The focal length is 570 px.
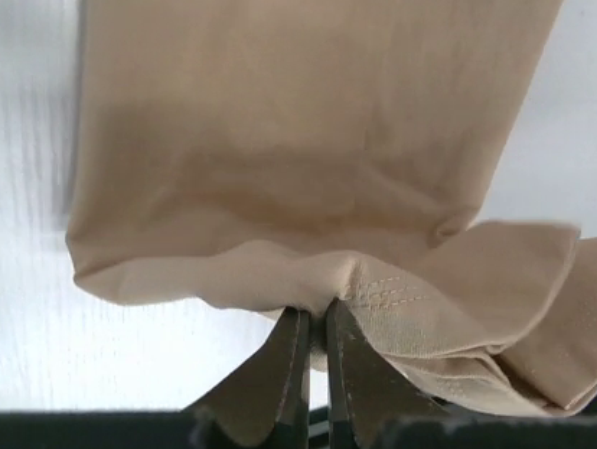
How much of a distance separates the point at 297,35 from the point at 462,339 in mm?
140

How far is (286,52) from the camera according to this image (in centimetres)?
23.7

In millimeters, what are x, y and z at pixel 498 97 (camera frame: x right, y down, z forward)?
(108, -69, 307)

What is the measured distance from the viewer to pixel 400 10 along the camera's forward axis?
10.08 inches

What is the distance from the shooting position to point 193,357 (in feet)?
0.977

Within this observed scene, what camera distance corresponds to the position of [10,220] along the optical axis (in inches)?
8.76

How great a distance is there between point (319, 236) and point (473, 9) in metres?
0.134

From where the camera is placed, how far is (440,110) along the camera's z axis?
291mm

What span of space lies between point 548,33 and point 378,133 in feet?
0.386

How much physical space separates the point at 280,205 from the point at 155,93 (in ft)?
0.254

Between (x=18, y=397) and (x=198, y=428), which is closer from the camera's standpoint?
(x=198, y=428)

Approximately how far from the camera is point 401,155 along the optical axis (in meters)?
0.291

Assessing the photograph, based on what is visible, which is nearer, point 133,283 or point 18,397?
point 133,283

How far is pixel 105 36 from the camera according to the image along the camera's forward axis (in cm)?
20.3

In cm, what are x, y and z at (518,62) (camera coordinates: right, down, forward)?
(11.7, -8.6, 30.2)

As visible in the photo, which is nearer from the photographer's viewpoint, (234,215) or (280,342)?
(280,342)

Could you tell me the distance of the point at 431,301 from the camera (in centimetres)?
17.2

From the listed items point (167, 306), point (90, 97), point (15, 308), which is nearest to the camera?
point (90, 97)

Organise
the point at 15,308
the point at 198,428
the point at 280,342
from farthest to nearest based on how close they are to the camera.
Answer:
the point at 15,308, the point at 280,342, the point at 198,428

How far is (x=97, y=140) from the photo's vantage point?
21.6cm

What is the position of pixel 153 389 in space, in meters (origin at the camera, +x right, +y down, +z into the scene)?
(-0.077, 0.087, 0.295)

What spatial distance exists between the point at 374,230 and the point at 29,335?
0.171 m

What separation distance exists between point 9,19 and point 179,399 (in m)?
0.202
